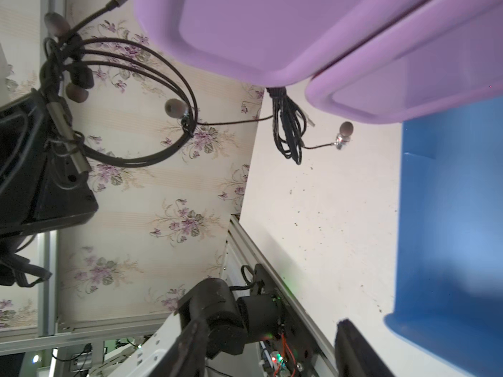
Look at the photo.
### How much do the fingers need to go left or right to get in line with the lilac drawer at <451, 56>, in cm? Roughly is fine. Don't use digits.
Right seven centimetres.

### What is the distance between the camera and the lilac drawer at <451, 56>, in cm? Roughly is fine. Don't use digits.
Nine centimetres.

